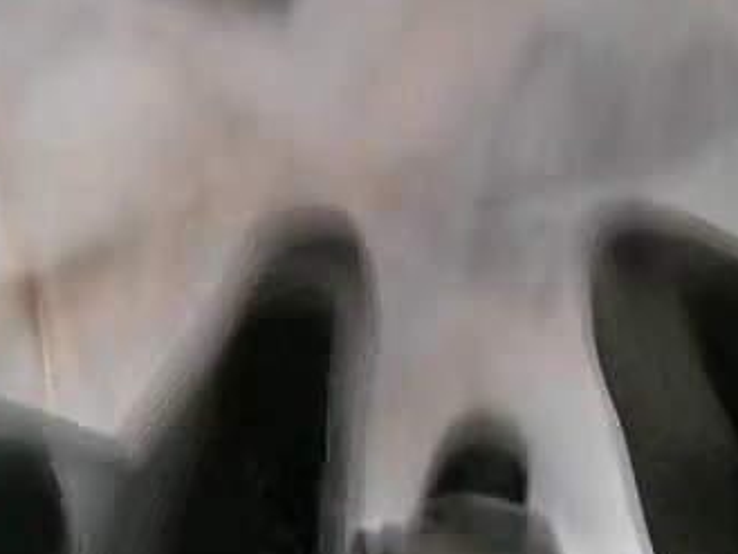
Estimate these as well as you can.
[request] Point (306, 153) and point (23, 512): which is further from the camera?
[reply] Point (306, 153).
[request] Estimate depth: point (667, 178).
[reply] 25.0 in.
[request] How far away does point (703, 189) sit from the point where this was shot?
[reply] 24.7 in.
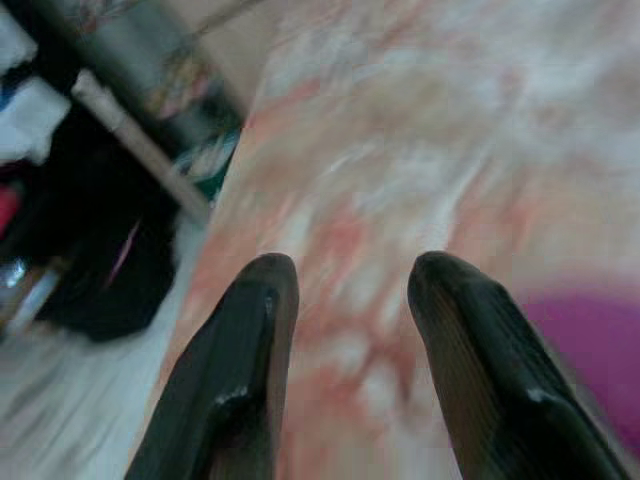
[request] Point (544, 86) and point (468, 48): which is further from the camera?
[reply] Point (468, 48).
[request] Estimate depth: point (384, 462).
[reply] 7.8 in.
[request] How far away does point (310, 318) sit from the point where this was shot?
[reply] 10.9 in.
